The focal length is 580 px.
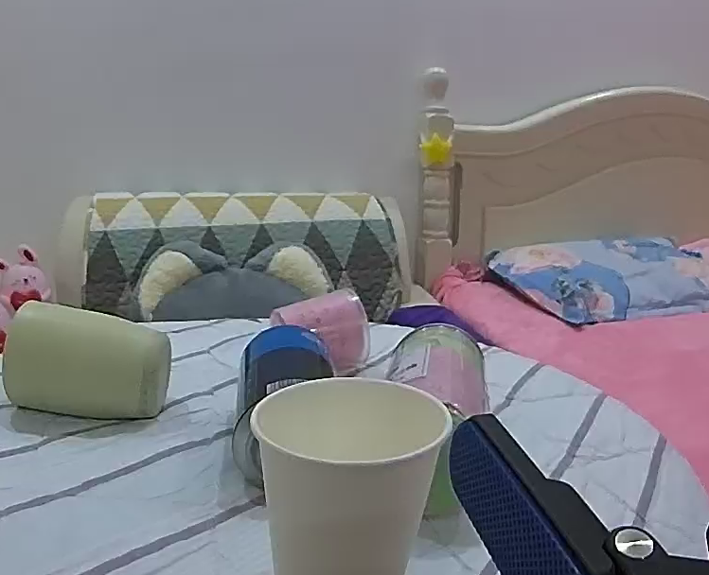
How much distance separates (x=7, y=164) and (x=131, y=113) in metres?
0.33

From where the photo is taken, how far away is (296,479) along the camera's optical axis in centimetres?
18.3

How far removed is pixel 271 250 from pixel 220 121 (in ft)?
1.20

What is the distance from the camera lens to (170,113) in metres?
1.25

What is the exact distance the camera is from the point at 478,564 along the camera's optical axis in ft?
0.81

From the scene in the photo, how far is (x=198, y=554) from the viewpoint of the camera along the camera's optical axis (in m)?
0.24

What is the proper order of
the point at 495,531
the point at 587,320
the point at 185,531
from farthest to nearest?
the point at 587,320 → the point at 185,531 → the point at 495,531

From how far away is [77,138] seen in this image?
47.92 inches

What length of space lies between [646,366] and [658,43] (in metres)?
1.15

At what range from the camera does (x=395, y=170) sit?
4.602 feet

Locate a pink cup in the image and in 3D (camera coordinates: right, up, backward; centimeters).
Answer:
(323, 315), at (-2.5, -2.2, -46.7)

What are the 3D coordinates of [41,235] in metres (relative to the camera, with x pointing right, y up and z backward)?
(-0.745, 0.120, -1.252)

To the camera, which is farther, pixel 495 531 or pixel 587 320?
pixel 587 320

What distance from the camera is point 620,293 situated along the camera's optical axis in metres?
1.19

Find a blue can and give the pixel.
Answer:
(285, 376)

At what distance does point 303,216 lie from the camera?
124.8 centimetres

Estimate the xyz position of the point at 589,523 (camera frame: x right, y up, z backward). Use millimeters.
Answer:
(39, -37, -82)

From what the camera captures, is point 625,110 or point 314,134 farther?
point 625,110

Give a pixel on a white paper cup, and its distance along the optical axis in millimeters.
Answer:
(348, 499), 181 millimeters

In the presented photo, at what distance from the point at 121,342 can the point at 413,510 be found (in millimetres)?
240
